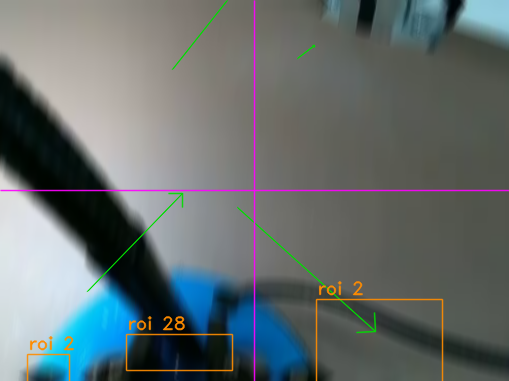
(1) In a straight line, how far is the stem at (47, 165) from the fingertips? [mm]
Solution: about 116 millimetres
